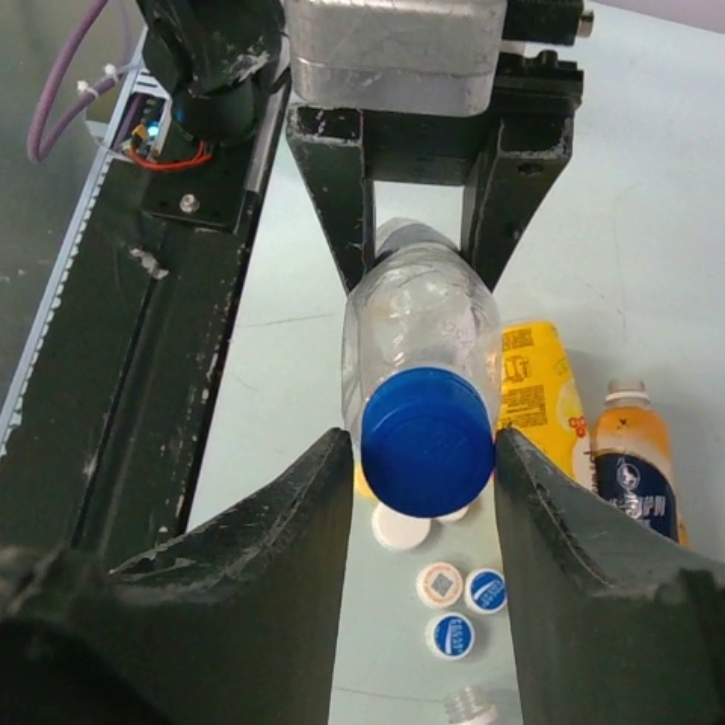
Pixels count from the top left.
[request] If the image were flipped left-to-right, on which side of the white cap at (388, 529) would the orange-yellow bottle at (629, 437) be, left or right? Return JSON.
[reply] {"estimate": "left"}
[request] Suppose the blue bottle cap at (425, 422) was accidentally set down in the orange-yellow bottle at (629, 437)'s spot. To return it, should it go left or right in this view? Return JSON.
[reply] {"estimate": "left"}
